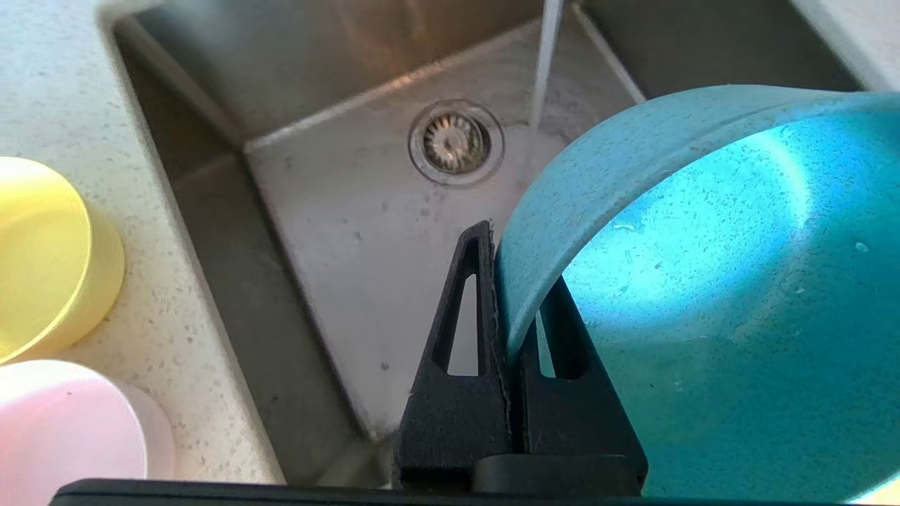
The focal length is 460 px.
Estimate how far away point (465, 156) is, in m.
0.581
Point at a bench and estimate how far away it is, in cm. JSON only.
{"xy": [176, 338], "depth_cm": 28.3}
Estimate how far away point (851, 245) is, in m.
0.127
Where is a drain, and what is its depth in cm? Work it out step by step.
Location: (455, 142)
Edge pixels: (408, 142), (503, 142)
Apparent size = 503 − 408 = 95 px
Physical size ≈ 12.2 cm
Depth = focal length × physical size ÷ apparent size = 460 × 12.2 ÷ 95 = 59.1 cm
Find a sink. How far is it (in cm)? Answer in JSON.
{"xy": [366, 211], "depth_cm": 55.3}
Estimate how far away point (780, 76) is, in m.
0.405
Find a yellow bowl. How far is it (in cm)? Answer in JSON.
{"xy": [43, 254], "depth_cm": 28.9}
